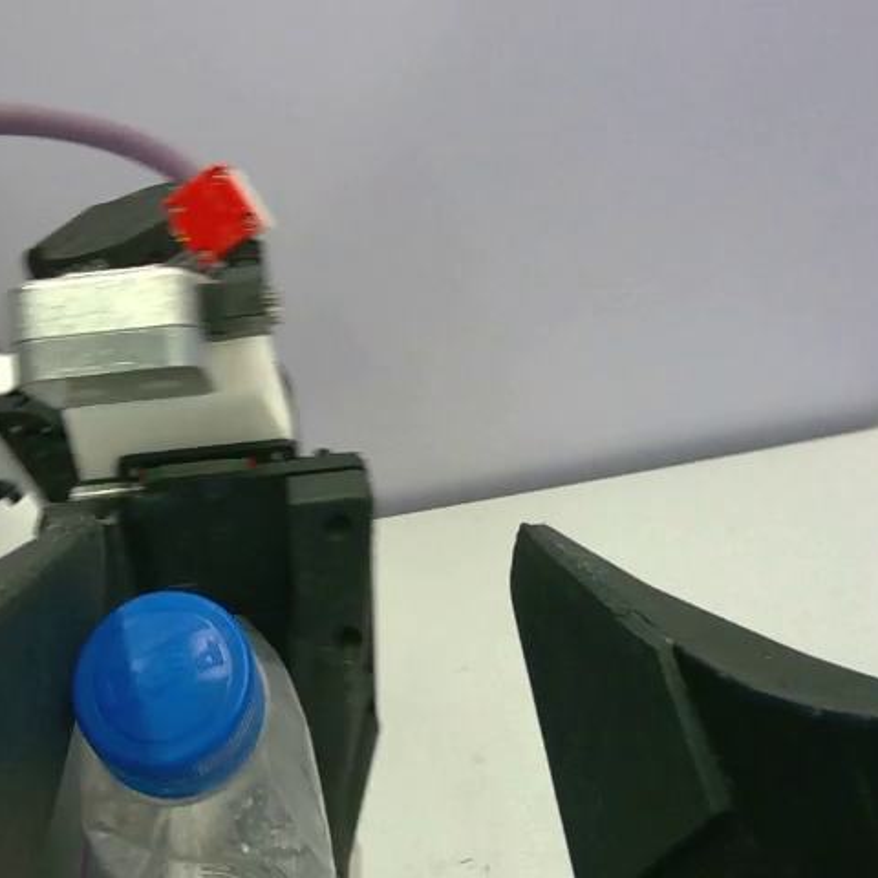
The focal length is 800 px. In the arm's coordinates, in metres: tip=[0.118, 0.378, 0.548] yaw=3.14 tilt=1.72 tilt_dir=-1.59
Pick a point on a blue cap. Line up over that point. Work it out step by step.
Blue cap: pixel (169, 690)
Where the gripper would land: (353, 764)
Error right in the image: about -0.020 m
Error up in the image: about -0.035 m (as if seen from straight overhead; perspective puts the point's pixel above the landing spot)
Image right, in the arm's axes = (cos(yaw), sin(yaw)) = (cos(3.14), sin(3.14)) = (-1.000, 0.002)
Image up, in the arm's axes = (-sin(yaw), cos(yaw)) = (-0.002, -1.000)
Move = error right * image right + error up * image up = -0.020 * (-1.000, 0.002) + (-0.035) * (-0.002, -1.000) = (0.020, 0.035) m
New position = tip + move = (0.118, 0.378) + (0.020, 0.035) = (0.138, 0.413) m
Distance to move = sqrt(0.020^2 + 0.035^2) = 0.040 m
Lined up before moving (within 0.02 m)? 0.040 >= 0.02, so no
